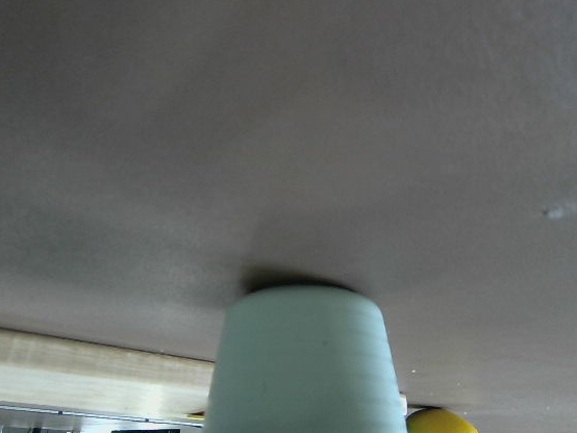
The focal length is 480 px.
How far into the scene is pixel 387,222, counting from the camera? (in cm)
12.0
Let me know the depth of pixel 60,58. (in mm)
74
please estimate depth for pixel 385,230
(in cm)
12.4
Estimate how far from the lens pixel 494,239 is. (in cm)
12.7
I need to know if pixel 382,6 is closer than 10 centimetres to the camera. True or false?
true
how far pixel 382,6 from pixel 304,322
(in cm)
10.0
